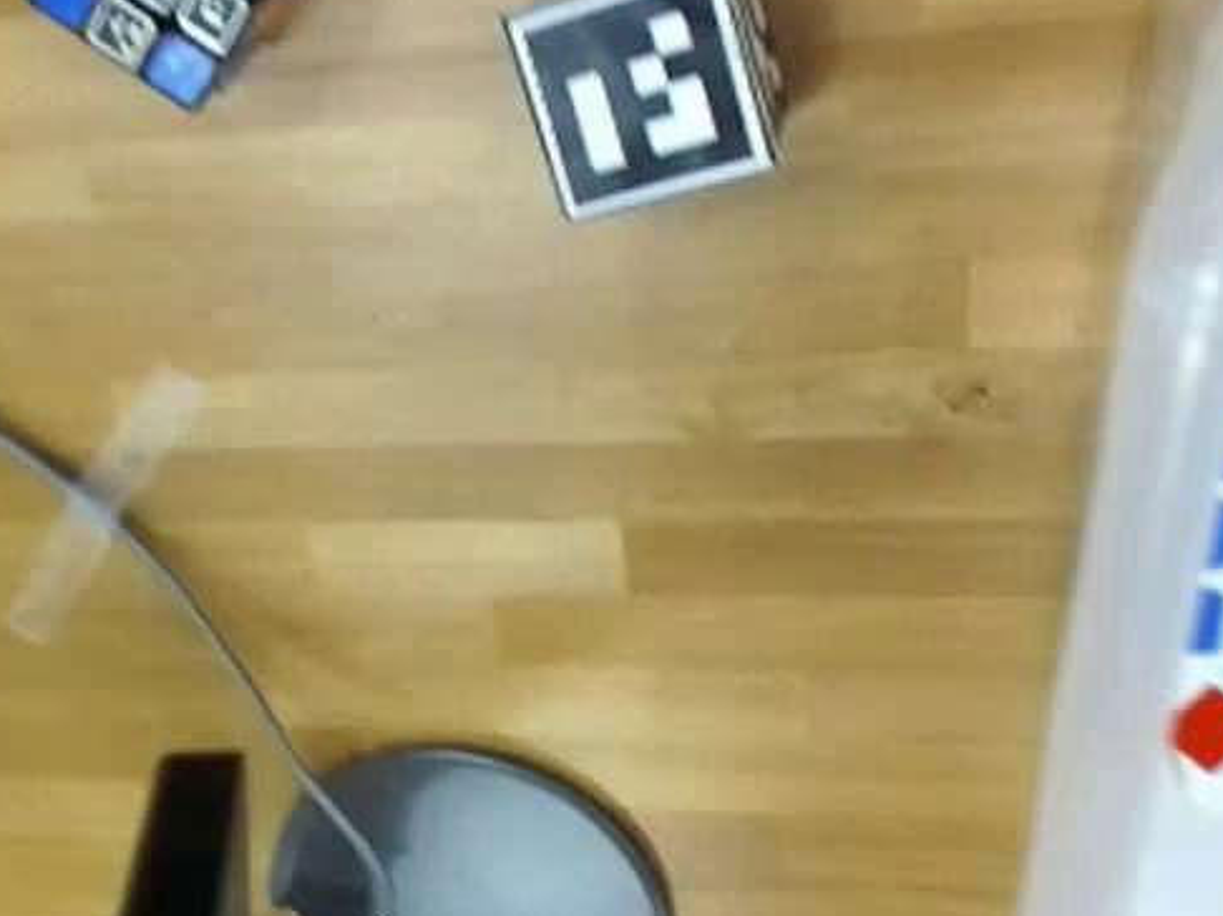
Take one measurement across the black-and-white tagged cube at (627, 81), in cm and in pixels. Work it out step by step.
Real span ≈ 6.1 cm
Edge pixels: (532, 111), (765, 38)
Span in pixels = √((765 - 532)² + (111 - 38)²) = 244 px
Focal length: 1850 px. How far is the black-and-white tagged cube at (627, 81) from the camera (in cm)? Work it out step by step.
Depth = focal length × real span / span in pixels = 1850 × 6.1 / 244 = 46.2 cm
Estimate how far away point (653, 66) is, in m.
0.47
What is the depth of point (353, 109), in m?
0.55
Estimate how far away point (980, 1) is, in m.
0.49
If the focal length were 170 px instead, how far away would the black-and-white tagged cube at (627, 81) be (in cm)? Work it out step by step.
Depth = focal length × real span / span in pixels = 170 × 6.1 / 244 = 4.2 cm
